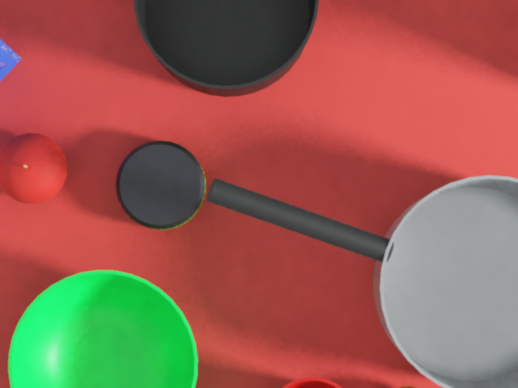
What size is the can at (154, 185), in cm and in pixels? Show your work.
True span ~ 8.5 cm
Opposite edges: (116, 185), (205, 185)
Apparent span = 205 - 116 = 89 px
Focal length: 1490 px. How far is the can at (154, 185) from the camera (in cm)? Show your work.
Depth = focal length * true span / apparent span = 1490 * 8.5 / 89 = 142.3 cm
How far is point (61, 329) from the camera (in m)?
1.433
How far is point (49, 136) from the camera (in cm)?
145.2
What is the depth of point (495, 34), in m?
1.457
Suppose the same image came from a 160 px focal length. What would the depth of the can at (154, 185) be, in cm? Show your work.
Depth = focal length * true span / apparent span = 160 * 8.5 / 89 = 15.3 cm
